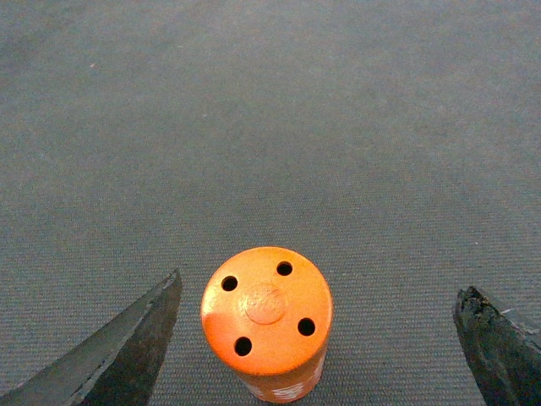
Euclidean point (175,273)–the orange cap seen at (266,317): 3 centimetres.
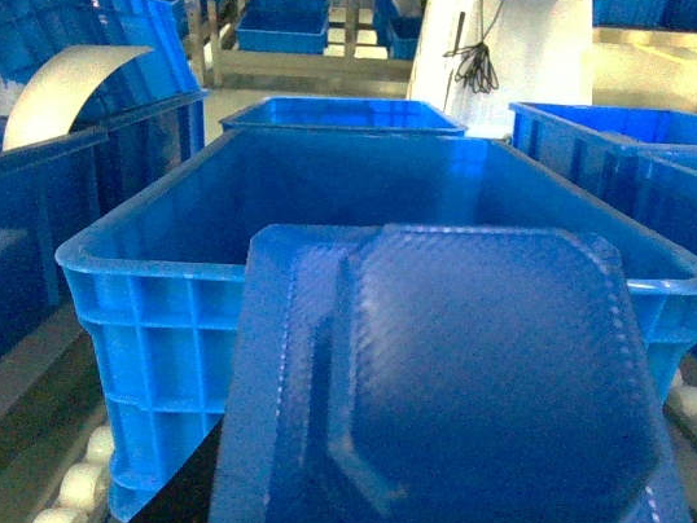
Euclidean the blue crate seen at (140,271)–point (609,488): 21 centimetres.
